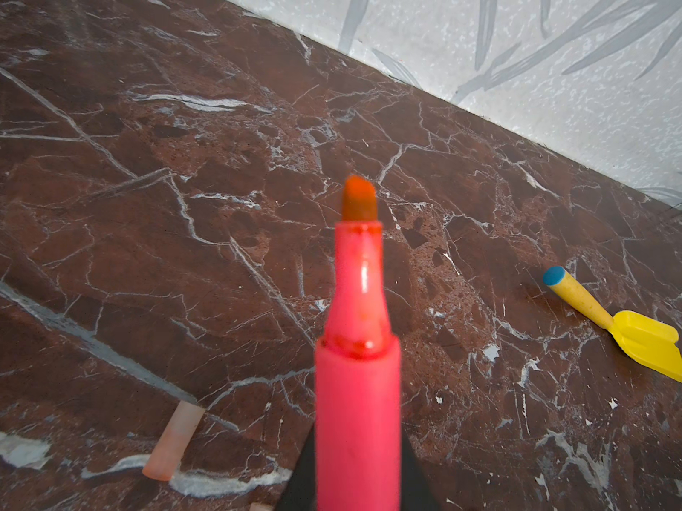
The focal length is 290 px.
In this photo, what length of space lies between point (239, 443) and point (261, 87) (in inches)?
13.00

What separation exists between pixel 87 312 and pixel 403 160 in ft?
1.070

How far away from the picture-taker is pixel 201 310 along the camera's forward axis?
21.6cm

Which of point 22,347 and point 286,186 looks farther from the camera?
point 286,186

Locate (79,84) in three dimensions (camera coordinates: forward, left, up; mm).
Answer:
(268, 230, 142)

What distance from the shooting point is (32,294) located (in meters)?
0.193

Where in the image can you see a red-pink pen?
[359,353]

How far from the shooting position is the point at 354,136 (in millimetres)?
350

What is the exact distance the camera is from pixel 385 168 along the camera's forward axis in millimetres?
342

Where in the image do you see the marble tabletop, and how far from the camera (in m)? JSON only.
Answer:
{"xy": [173, 222], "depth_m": 0.239}

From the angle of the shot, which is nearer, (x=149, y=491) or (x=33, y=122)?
(x=149, y=491)

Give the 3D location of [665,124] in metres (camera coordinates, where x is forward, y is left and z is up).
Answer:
(0.473, -0.578, 0.219)

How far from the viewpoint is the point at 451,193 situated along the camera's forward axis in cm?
35.9

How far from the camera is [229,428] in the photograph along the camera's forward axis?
190 mm

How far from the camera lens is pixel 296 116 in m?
0.334

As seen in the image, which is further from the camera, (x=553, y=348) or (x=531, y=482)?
(x=553, y=348)

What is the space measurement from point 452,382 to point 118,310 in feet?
0.855

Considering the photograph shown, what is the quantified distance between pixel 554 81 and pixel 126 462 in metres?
0.660

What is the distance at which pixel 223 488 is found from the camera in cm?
17.7
